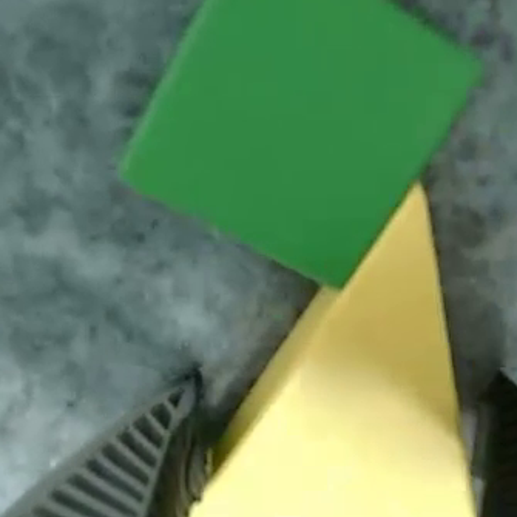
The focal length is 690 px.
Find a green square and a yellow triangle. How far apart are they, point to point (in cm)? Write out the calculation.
Green square: at (306, 99), depth ≈ 8.1 cm
Yellow triangle: at (341, 476), depth ≈ 11.0 cm
Difference in the image plane ≈ 5.3 cm
Depth difference = 11.0 - 8.1 = 2.9 cm
Straight-line distance = √(difference in the image plane² + depth difference²) = √(5.3² + 2.9²) = 6.0 cm
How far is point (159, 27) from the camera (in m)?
0.083
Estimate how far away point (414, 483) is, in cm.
11.2
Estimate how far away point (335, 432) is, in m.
0.105
